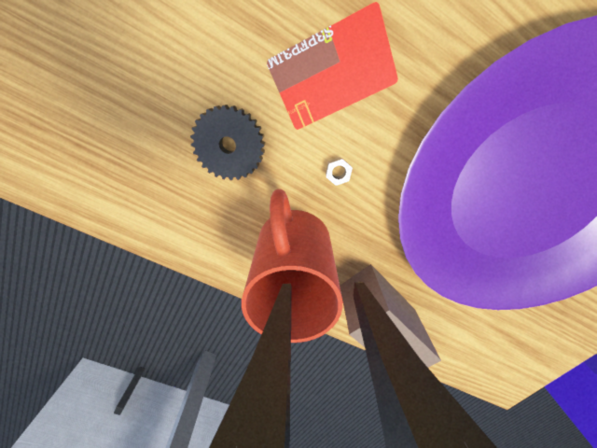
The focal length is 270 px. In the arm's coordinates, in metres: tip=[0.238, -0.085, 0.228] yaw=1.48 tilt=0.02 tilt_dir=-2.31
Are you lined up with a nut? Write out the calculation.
Nut: at (341, 177)
Going straight down, the gripper lands at: (311, 187)
Offset right in the picture ≈ 0.025 m
Offset up in the picture ≈ 0.011 m
Picture right, in the arm's axes = (cos(yaw), sin(yaw)) = (cos(1.48), sin(1.48)) = (0.091, 0.996)
Picture up, in the arm's axes = (-sin(yaw), cos(yaw)) = (-0.996, 0.091)
Move = offset right × picture right + offset up × picture up = 0.025 × (0.091, 0.996) + 0.011 × (-0.996, 0.091) = (-0.009, 0.026) m
Goal = tip + move = (0.238, -0.085) + (-0.009, 0.026) = (0.229, -0.059) m
Length of the move = √((-0.009)² + 0.026²) = 0.028 m
Lined up (within 0.02 m)? 0.028 ≥ 0.02, so no
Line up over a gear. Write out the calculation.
Gear: at (215, 147)
Going straight down, the gripper lands at: (311, 187)
Offset right in the picture ≈ -0.079 m
Offset up in the picture ≈ 0.039 m
Picture right, in the arm's axes = (cos(yaw), sin(yaw)) = (cos(1.48), sin(1.48)) = (0.091, 0.996)
Picture up, in the arm's axes = (-sin(yaw), cos(yaw)) = (-0.996, 0.091)
Move = offset right × picture right + offset up × picture up = -0.079 × (0.091, 0.996) + 0.039 × (-0.996, 0.091) = (-0.046, -0.075) m
Goal = tip + move = (0.238, -0.085) + (-0.046, -0.075) = (0.192, -0.160) m
Length of the move = √((-0.046)² + (-0.075)²) = 0.088 m
Already lined up (within 0.02 m)? 0.088 ≥ 0.02, so no
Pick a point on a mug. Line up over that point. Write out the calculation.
Mug: at (301, 255)
Going straight down, the gripper lands at: (311, 187)
Offset right in the picture ≈ -0.010 m
Offset up in the picture ≈ -0.022 m
Picture right, in the arm's axes = (cos(yaw), sin(yaw)) = (cos(1.48), sin(1.48)) = (0.091, 0.996)
Picture up, in the arm's axes = (-sin(yaw), cos(yaw)) = (-0.996, 0.091)
Move = offset right × picture right + offset up × picture up = -0.010 × (0.091, 0.996) + (-0.022) × (-0.996, 0.091) = (0.021, -0.012) m
Goal = tip + move = (0.238, -0.085) + (0.021, -0.012) = (0.259, -0.097) m
Length of the move = √(0.021² + (-0.012)²) = 0.024 m
Already lined up (within 0.02 m)? 0.024 ≥ 0.02, so no
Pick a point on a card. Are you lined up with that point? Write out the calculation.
Card: at (335, 67)
Going straight down, the gripper lands at: (311, 187)
Offset right in the picture ≈ 0.017 m
Offset up in the picture ≈ 0.094 m
Picture right, in the arm's axes = (cos(yaw), sin(yaw)) = (cos(1.48), sin(1.48)) = (0.091, 0.996)
Picture up, in the arm's axes = (-sin(yaw), cos(yaw)) = (-0.996, 0.091)
Move = offset right × picture right + offset up × picture up = 0.017 × (0.091, 0.996) + 0.094 × (-0.996, 0.091) = (-0.092, 0.025) m
Goal = tip + move = (0.238, -0.085) + (-0.092, 0.025) = (0.146, -0.060) m
Length of the move = √((-0.092)² + 0.025²) = 0.095 m
Lined up (within 0.02 m)? 0.095 ≥ 0.02, so no
